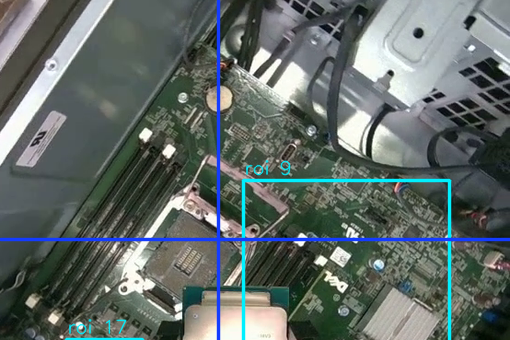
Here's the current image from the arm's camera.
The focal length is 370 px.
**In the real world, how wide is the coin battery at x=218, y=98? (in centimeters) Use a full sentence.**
The real width of the coin battery at x=218, y=98 is roughly 2.0 cm.

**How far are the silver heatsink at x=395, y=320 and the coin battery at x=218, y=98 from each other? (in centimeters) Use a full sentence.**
In the real scene, the silver heatsink at x=395, y=320 and the coin battery at x=218, y=98 are separated by 21.3 cm, point to point.

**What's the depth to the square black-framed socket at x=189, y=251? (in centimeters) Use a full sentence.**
The estimated depth of the square black-framed socket at x=189, y=251 from the camera is 27.9 cm.

